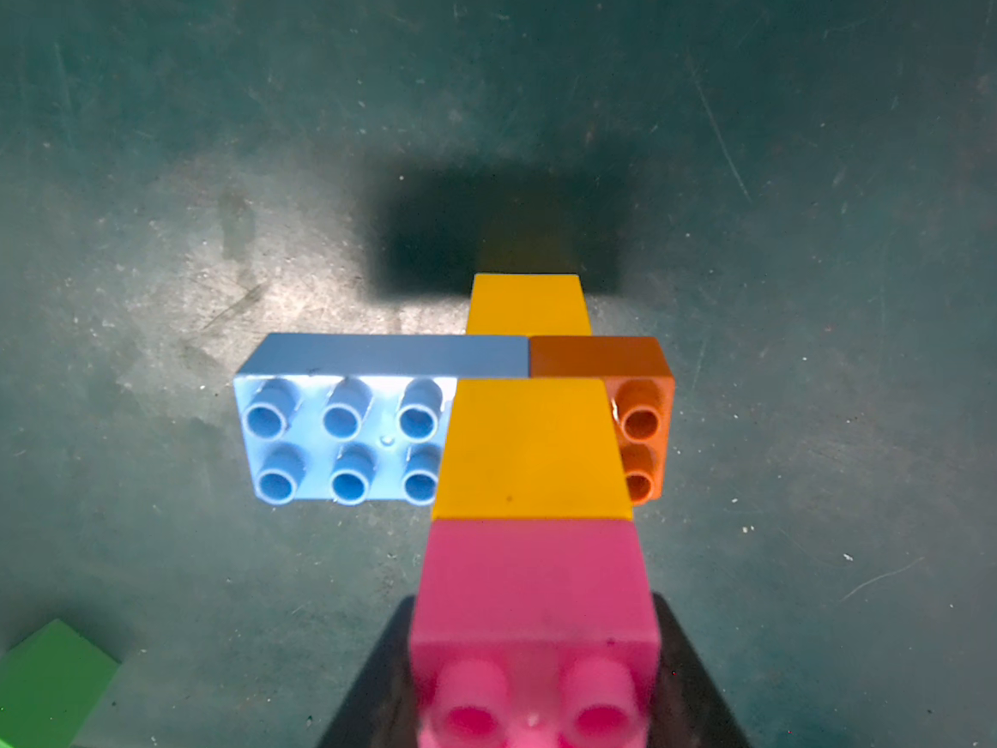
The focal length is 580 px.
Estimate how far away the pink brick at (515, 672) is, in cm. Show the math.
True span ≈ 3.1 cm
Opposite edges: (413, 672), (656, 672)
Span in pixels = 656 - 413 = 243 px
Distance = focal length · true span / span in pixels = 580 · 3.1 / 243 = 7.4 cm
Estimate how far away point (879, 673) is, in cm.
24.8
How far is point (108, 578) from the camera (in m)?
0.222
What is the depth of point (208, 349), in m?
0.186
